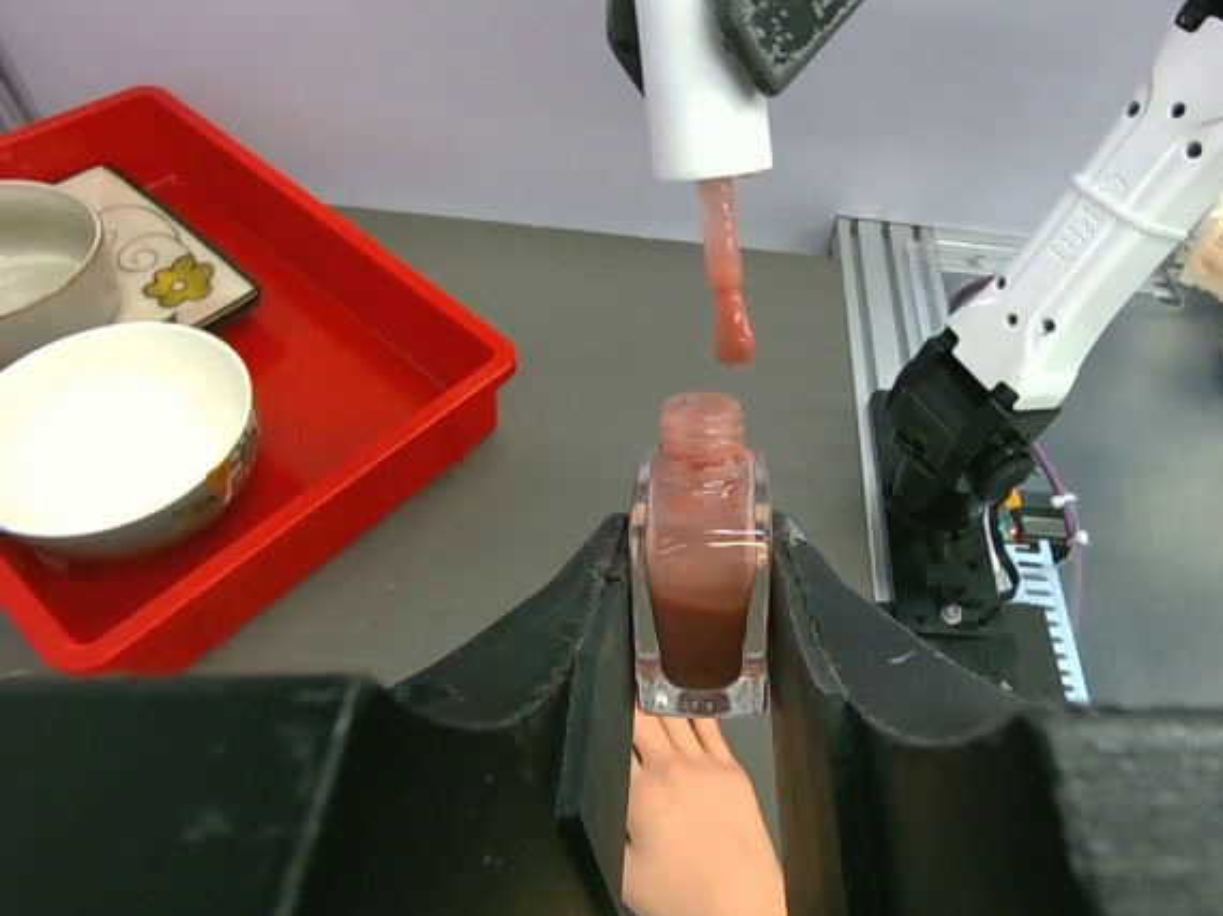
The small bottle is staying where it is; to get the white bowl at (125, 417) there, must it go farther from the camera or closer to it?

closer

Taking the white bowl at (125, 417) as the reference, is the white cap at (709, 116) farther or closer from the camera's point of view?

closer

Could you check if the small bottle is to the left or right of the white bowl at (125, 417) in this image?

right

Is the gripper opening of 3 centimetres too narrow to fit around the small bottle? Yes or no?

No.

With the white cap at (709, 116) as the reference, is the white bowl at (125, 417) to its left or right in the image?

left

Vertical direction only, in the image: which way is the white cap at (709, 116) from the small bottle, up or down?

up

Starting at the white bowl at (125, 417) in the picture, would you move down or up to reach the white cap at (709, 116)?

up

